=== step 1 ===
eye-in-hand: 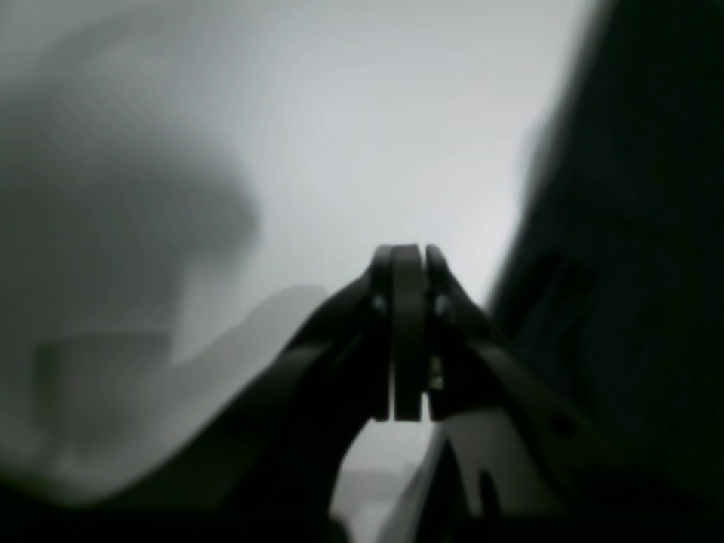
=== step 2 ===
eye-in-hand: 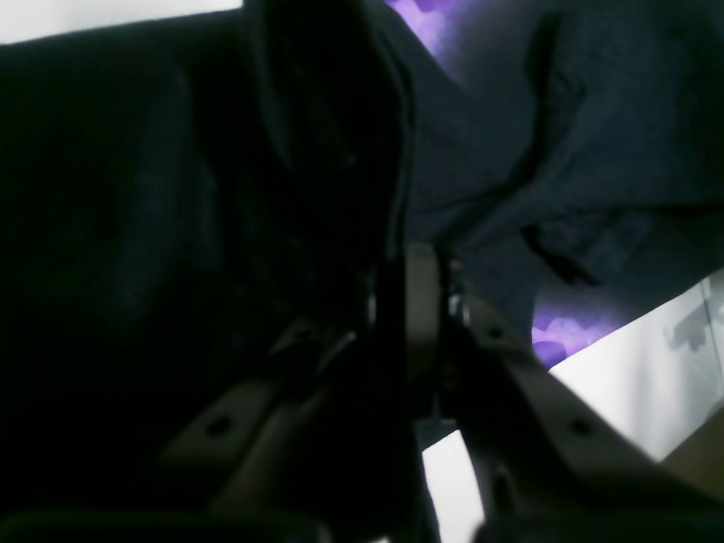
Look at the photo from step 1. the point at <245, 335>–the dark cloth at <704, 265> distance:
21.6 cm
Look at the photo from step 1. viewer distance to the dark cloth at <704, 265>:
18.1 cm
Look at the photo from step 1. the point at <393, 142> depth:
17.9 cm
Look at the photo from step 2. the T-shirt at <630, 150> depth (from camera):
21.1 cm
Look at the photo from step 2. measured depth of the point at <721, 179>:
23.1 cm
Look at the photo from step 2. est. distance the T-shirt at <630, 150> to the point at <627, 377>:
13.3 cm
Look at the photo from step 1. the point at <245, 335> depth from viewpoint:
17.8 cm
